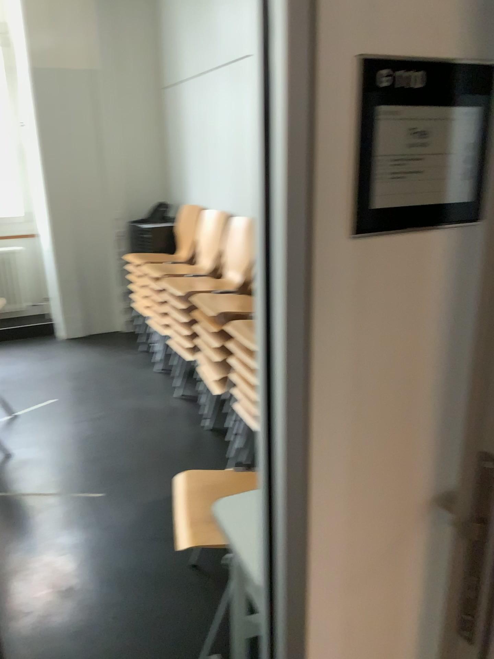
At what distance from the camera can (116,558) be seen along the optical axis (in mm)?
2299

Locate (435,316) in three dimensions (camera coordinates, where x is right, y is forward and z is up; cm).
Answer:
(28, 81, 1)

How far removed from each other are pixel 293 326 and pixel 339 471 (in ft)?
0.83

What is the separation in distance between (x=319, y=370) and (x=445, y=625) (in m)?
0.47

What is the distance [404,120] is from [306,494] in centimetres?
53

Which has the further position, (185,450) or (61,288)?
(185,450)

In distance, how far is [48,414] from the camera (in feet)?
7.91

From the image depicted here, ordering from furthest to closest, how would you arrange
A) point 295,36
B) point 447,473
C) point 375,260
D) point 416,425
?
point 447,473 → point 416,425 → point 375,260 → point 295,36

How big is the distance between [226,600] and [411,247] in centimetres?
173

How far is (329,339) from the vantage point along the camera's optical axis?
2.48 ft

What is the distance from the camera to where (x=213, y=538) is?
1886 mm

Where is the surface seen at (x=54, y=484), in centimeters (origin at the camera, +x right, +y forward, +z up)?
(-98, 279, -82)

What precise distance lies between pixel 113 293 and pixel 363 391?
172cm

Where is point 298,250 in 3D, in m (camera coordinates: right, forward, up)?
(0.07, 0.69, 0.09)

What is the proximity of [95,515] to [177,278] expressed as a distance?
47.4 inches

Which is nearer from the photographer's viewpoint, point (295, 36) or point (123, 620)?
point (295, 36)

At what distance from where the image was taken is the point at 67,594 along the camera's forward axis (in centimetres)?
211

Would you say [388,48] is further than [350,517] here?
No

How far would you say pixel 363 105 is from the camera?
670mm

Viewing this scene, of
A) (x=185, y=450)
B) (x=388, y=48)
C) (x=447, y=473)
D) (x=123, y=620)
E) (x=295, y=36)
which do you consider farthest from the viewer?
(x=185, y=450)

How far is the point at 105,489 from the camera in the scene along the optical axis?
275 centimetres

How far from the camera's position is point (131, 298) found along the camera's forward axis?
2326mm

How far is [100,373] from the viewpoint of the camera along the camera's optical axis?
231 centimetres
